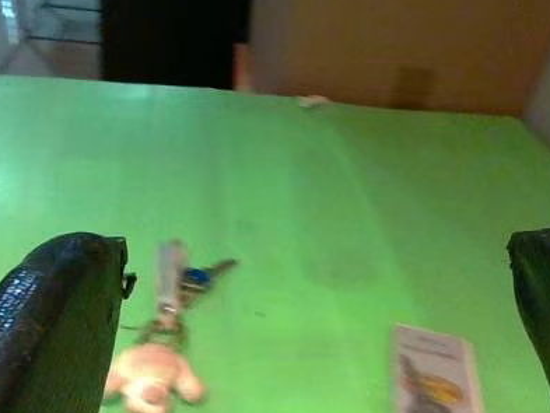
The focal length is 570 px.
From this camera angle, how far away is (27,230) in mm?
383

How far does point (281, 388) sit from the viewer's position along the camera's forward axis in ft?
1.010

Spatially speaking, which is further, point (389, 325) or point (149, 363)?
point (389, 325)

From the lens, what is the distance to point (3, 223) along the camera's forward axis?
0.386 metres

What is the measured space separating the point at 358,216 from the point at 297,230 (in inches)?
2.36

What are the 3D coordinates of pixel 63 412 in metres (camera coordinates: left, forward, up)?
(0.027, 0.072, -0.026)

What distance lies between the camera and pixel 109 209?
41.4 cm

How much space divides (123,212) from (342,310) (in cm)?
17.1

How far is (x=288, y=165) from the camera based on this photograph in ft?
1.657

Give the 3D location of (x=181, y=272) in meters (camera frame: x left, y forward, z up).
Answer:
(0.058, 0.356, -0.041)

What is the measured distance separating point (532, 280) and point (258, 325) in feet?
0.851

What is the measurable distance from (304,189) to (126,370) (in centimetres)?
24.0

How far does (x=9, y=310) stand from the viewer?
6.9 cm

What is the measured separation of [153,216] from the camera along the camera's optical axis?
0.415m

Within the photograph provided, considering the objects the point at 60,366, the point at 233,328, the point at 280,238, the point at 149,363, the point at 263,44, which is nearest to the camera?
the point at 60,366

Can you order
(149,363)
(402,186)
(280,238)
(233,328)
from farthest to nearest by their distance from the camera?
(402,186) → (280,238) → (233,328) → (149,363)

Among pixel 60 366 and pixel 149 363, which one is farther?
pixel 149 363

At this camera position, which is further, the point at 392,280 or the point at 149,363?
the point at 392,280

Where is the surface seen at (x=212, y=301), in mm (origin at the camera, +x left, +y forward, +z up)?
(38, 352, -59)

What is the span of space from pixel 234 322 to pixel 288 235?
100mm

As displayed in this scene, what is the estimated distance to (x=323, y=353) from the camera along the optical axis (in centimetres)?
33.3

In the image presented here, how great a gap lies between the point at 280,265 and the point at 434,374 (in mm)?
121

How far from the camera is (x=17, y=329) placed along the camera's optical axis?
2.60 inches
